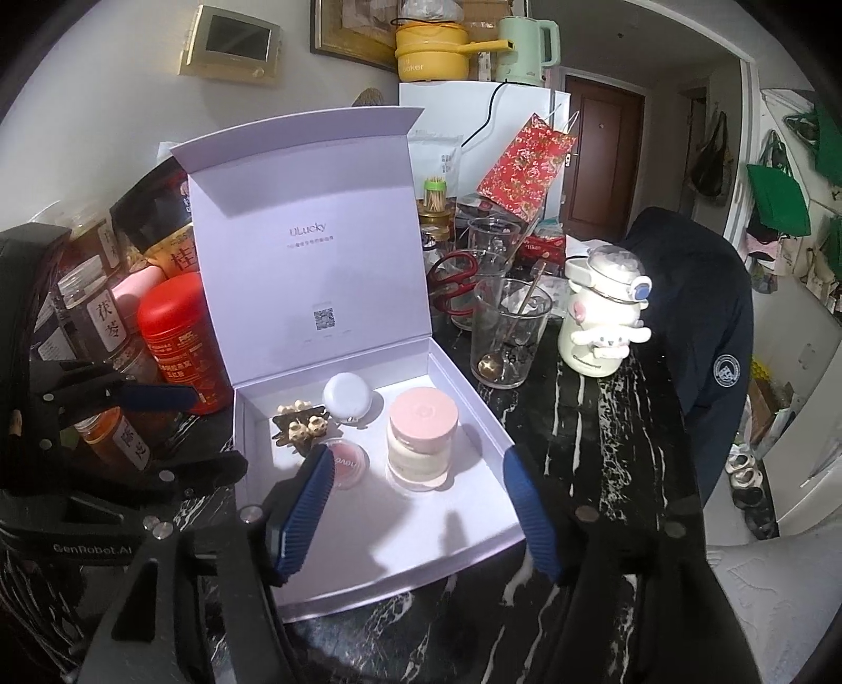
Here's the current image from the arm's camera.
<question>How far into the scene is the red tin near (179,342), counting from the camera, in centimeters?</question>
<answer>26.9 centimeters.</answer>
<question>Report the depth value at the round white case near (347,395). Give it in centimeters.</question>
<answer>31.2 centimeters.</answer>
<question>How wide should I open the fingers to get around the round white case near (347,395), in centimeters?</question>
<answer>5.1 centimeters.</answer>
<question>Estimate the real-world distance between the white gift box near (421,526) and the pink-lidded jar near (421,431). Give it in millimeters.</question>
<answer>96 millimeters.</answer>
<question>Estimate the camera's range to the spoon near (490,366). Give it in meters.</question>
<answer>0.362 meters.</answer>
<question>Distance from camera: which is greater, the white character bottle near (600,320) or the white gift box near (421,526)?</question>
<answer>The white character bottle.</answer>
